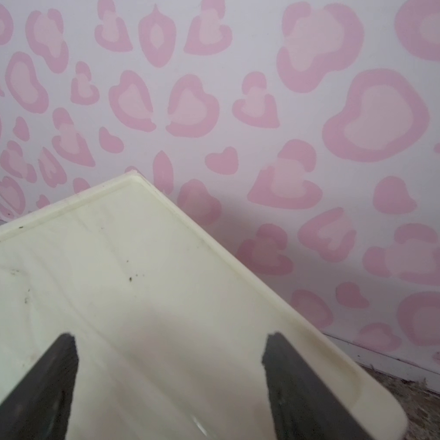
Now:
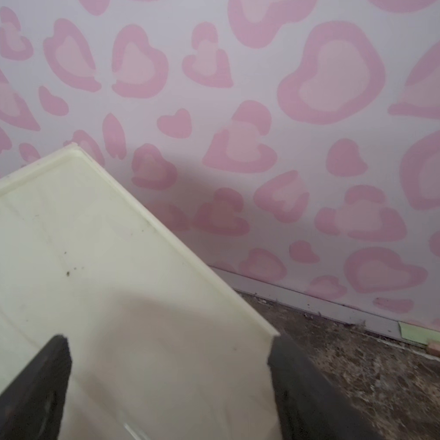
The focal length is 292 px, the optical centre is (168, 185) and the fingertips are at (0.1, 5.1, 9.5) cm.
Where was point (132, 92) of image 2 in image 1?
[184, 132]
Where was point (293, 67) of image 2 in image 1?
[338, 109]
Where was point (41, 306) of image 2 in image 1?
[107, 304]
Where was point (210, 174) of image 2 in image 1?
[254, 210]
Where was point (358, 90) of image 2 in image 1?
[403, 130]
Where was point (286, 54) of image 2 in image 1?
[331, 98]
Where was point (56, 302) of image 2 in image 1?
[120, 302]
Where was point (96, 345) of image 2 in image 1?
[155, 342]
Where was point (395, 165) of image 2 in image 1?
out of view
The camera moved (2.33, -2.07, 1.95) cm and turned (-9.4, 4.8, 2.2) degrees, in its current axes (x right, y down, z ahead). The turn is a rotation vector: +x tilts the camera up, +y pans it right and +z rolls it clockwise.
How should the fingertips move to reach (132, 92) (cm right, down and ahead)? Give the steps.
Same point in image 1: (184, 132)
Lens distortion: small
Without the rotation = (184, 132) rotated by (9.4, -4.8, -2.2) degrees = (157, 80)
Disparity in x = 157 - 132 = 25 px
Pixels from centre = 157 - 168 = -11 px
Depth = (focal length × move right - pixels from centre × move ahead) / disparity = (292 × 2.33 - (-11) × 1.95) / 25 = (680.36 - (-21.45)) / 25 = 701.81 / 25 = 28.1 cm
Right of the camera ≈ -3.4 cm
Down from the camera ≈ -8.3 cm
From the fingertips = (right, down, depth) - fingertips = (-3.4, -8.3, 28.1) - (0.1, 5.1, 9.5) = (-3.5, -13.4, 18.6) cm
Between the fingers? no
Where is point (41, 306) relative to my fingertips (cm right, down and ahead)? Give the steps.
Same point in image 1: (107, 304)
Lens distortion: small
Without the rotation = (107, 304) rotated by (9.4, -4.8, -2.2) degrees = (88, 256)
Disparity in y = 256 - 306 = -50 px
Pixels from centre = 256 - 185 = 71 px
Depth = (focal length × move down - pixels from centre × move ahead) / disparity = (292 × (-2.07) - 71 × 1.95) / (-50) = (-604.44 - 138.45) / (-50) = -742.89 / (-50) = 14.9 cm
Right of the camera ≈ -6.4 cm
Down from the camera ≈ 5.7 cm
From the fingertips = (right, down, depth) - fingertips = (-6.4, 5.7, 14.9) - (0.1, 5.1, 9.5) = (-6.5, 0.6, 5.4) cm
Between the fingers? no
